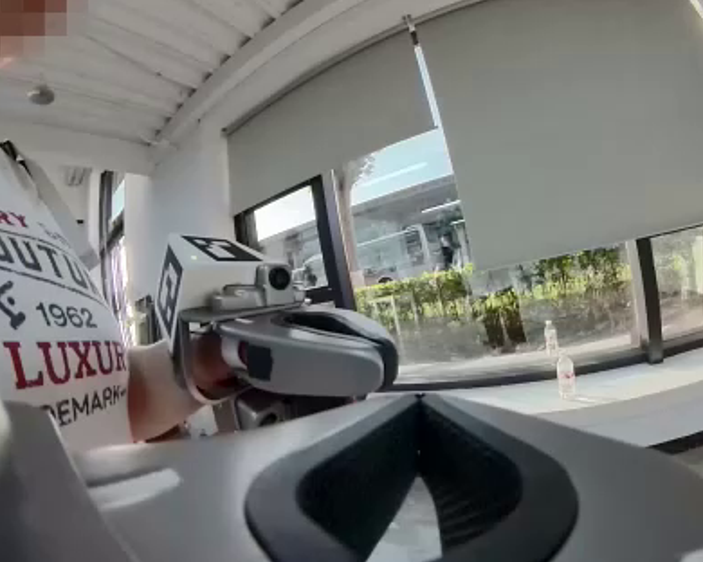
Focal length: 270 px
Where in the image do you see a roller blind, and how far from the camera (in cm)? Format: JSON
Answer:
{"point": [595, 116], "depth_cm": 74.5}
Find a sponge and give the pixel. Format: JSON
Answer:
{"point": null}
